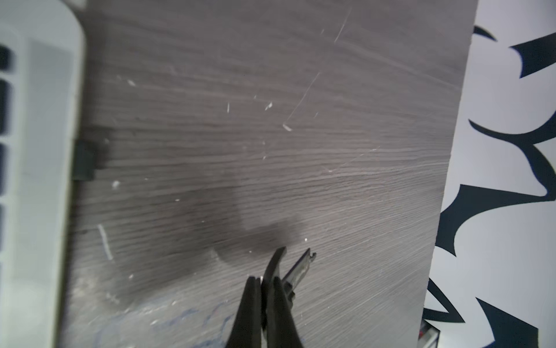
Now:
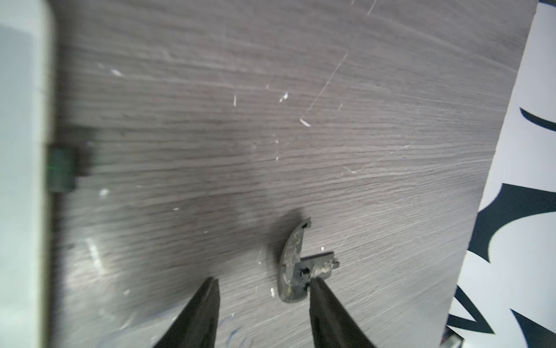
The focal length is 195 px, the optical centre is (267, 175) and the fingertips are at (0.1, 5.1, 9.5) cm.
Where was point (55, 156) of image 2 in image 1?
[79, 149]
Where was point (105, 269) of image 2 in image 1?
[113, 254]
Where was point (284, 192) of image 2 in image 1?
[270, 187]
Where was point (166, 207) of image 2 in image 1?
[169, 198]
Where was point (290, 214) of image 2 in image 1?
[277, 207]
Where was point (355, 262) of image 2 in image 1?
[335, 253]
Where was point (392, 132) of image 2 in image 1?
[361, 137]
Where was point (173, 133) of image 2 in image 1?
[176, 134]
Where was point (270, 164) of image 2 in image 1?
[258, 163]
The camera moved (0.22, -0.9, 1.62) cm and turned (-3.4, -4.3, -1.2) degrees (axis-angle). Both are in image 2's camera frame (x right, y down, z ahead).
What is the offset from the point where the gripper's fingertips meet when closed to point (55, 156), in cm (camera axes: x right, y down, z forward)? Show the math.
Match in image 1: (79, 149)
Lens distortion: small
With the camera's turn undone = (79, 149) rotated by (3.4, 4.3, 1.2) degrees = (104, 136)
Parallax in x = 104 - 55 = 49 px
Pixels from centre = 104 - 267 = -163 px
Depth = (focal length * move right - pixels from centre * move ahead) / parallax = (195 * 0.22 - (-163) * 1.62) / 49 = (42.9 - (-264.06)) / 49 = 306.96 / 49 = 6.3 cm
Right of the camera = (x - centre x) * depth / focal length = (55 - 267) * 6.3 / 195 = -6.8 cm
Down from the camera = (y - centre y) * depth / focal length = (156 - 175) * 6.3 / 195 = -0.6 cm
Offset = (right, down, depth) - fingertips = (-6.8, -0.6, 6.3) - (0.1, 5.1, 9.5) = (-6.9, -5.7, -3.2) cm
Between the fingers? no
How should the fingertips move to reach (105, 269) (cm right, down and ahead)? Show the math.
Match in image 1: (113, 254)
Lens distortion: small
With the camera's turn undone = (113, 254) rotated by (3.4, 4.3, 1.2) degrees = (137, 234)
Parallax in y = 234 - 269 = -35 px
Pixels from centre = 234 - 175 = 59 px
Depth = (focal length * move down - pixels from centre * move ahead) / parallax = (195 * (-0.9) - 59 * 1.62) / (-35) = (-175.5 - 95.58) / (-35) = -271.08 / (-35) = 7.7 cm
Right of the camera ~ -6.4 cm
Down from the camera ~ 3.5 cm
Offset = (right, down, depth) - fingertips = (-6.4, 3.5, 7.7) - (0.1, 5.1, 9.5) = (-6.5, -1.6, -1.8) cm
Between the fingers? no
